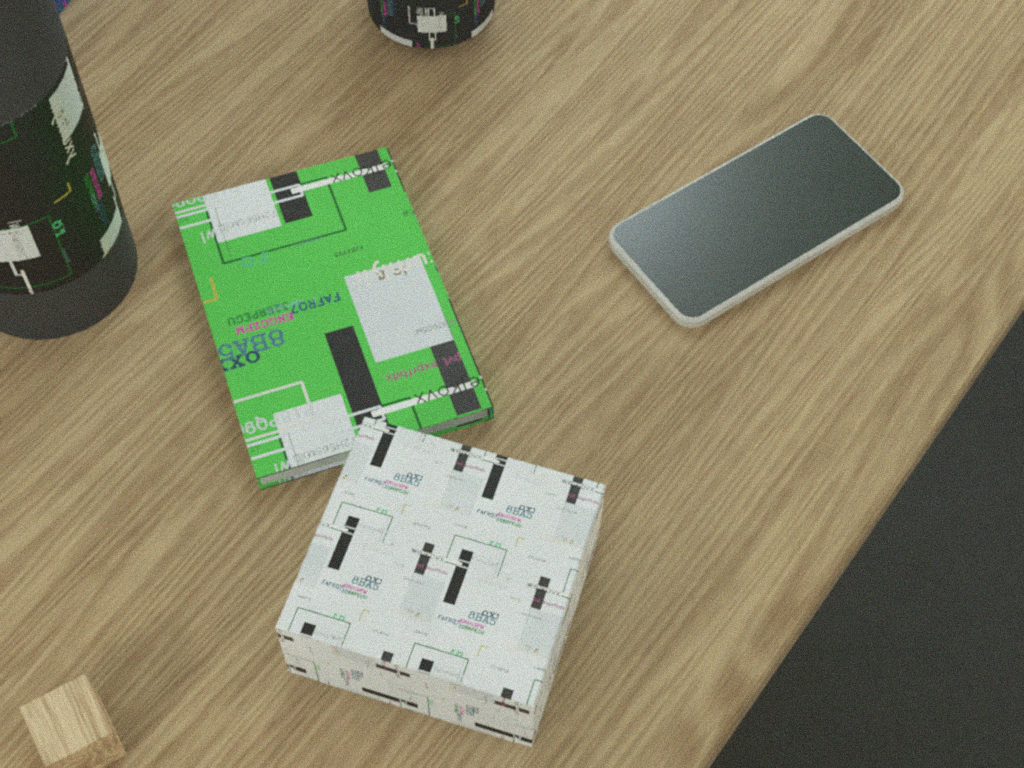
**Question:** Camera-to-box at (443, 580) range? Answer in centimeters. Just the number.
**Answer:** 64.7

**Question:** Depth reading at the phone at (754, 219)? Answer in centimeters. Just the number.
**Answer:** 80.5

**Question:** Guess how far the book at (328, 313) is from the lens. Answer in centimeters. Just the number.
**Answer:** 76.6

